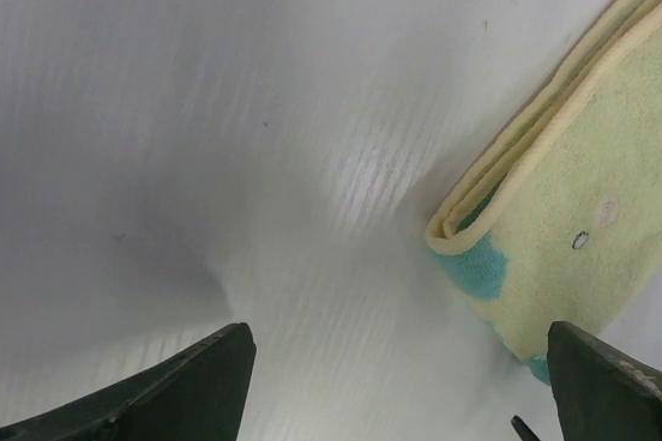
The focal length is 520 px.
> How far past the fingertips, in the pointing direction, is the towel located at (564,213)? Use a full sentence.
In the pointing direction, the distance still to close between the jaws and the towel is 7.5 centimeters.
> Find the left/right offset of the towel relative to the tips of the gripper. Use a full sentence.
The horizontal offset in the image from the tool tip to the towel is 6.9 centimeters to the right.
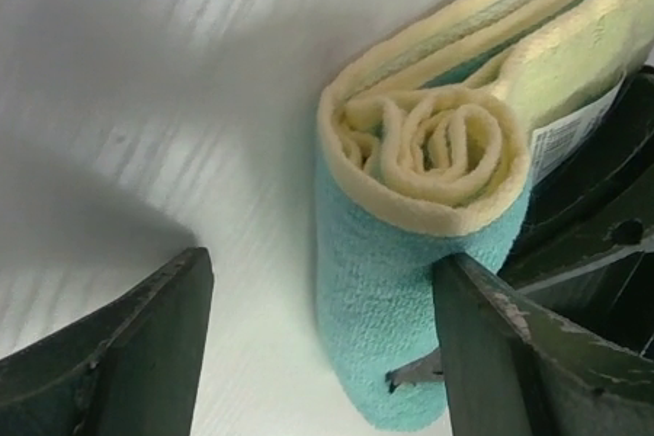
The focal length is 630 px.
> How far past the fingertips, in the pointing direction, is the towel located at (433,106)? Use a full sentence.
In the pointing direction, the distance still to close between the jaws and the towel is 2.2 centimeters.
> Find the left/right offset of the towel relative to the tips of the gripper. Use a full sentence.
The horizontal offset in the image from the tool tip to the towel is 2.6 centimeters to the right.
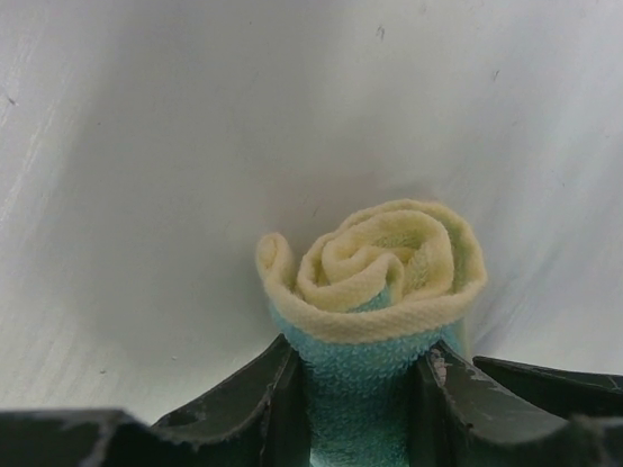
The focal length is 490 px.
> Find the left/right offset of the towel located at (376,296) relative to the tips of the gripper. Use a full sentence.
The horizontal offset in the image from the tool tip to the towel is 0.4 centimeters to the right.
